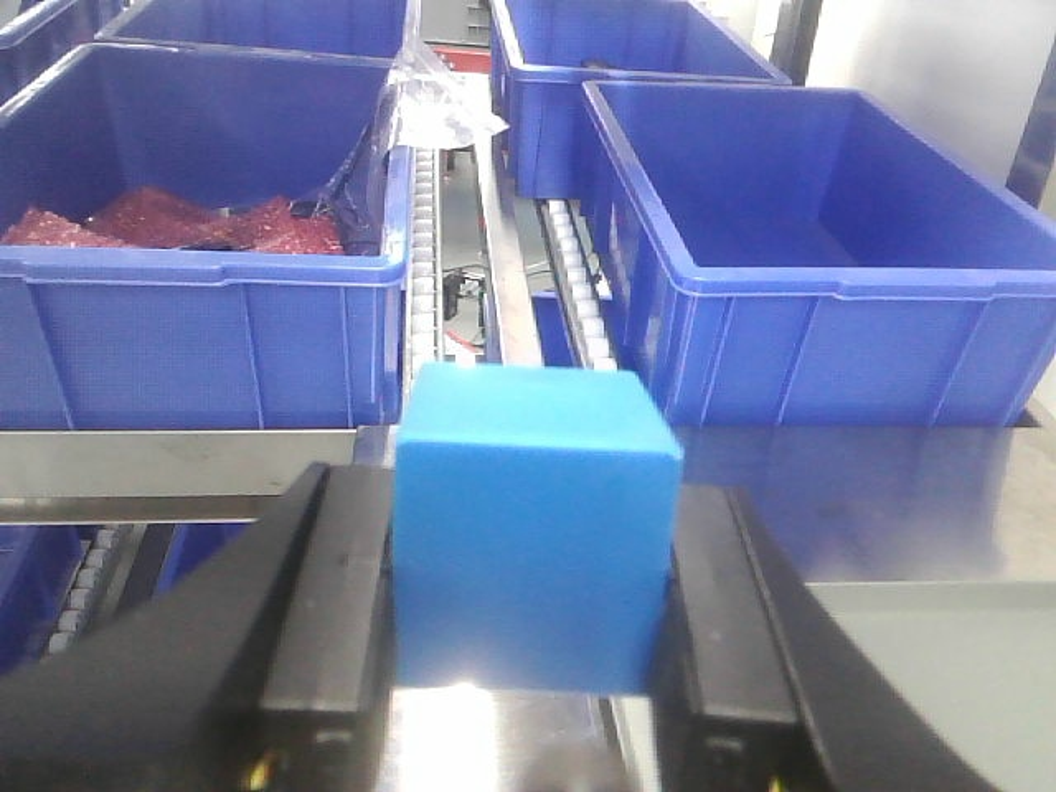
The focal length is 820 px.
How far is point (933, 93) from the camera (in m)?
1.039
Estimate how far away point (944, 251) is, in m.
0.807
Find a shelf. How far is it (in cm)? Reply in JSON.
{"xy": [167, 464], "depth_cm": 62.7}
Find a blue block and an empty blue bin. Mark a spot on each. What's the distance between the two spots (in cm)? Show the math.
Blue block: pixel (537, 528), depth ≈ 9.6 cm
Empty blue bin: pixel (825, 248), depth ≈ 99.0 cm
Difference in the image plane ≈ 40.5 cm
Depth difference = 99.0 − 9.6 = 89.4 cm
Distance = √(difference in the image plane² + depth difference²) = √(40.5² + 89.4²) = 98.1 cm
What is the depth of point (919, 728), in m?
0.075
